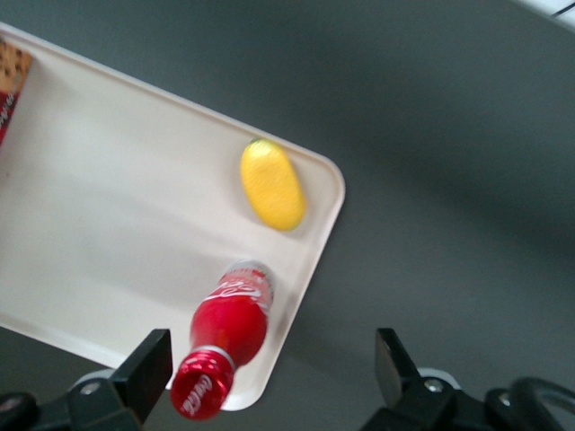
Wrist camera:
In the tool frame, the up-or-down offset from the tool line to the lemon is 0.062 m up.
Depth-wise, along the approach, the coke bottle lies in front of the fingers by 0.050 m.
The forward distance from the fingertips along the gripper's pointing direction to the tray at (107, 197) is 0.189 m.
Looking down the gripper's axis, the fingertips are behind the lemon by 0.146 m.
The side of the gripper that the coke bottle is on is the left.
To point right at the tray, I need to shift 0.172 m left and 0.048 m up.
